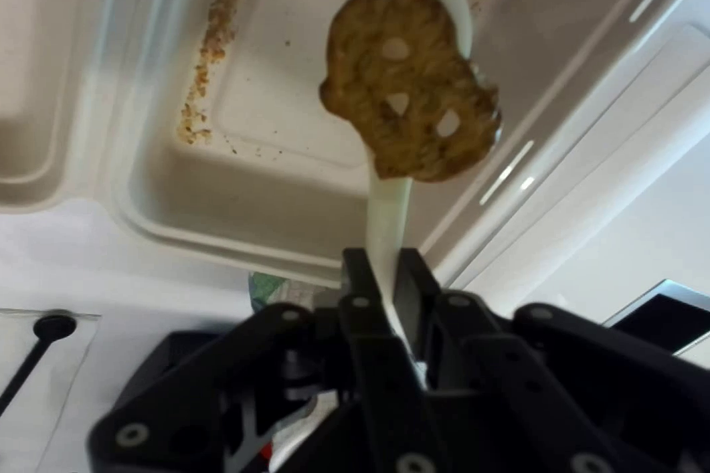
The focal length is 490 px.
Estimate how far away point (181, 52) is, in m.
0.18
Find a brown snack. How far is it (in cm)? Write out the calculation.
Position in the image: (424, 72)
Edges: (349, 120), (458, 51)
Apparent size = √((458 - 349)² + (120 - 51)²) = 129 px
True size ≈ 3.4 cm
Distance from the camera = focal length · true size / apparent size = 490 · 3.4 / 129 = 12.9 cm
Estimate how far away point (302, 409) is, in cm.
12.4
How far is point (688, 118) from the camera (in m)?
0.31
